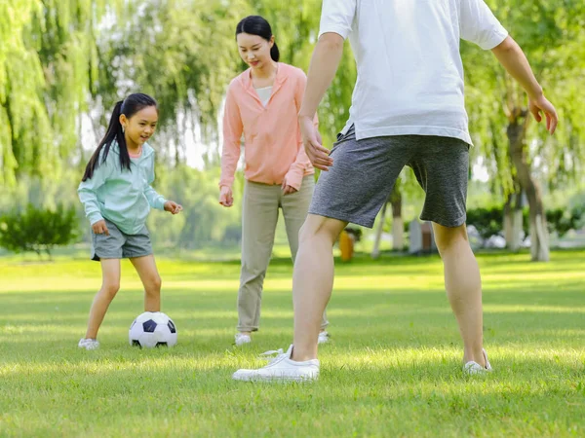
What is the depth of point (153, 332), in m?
5.84
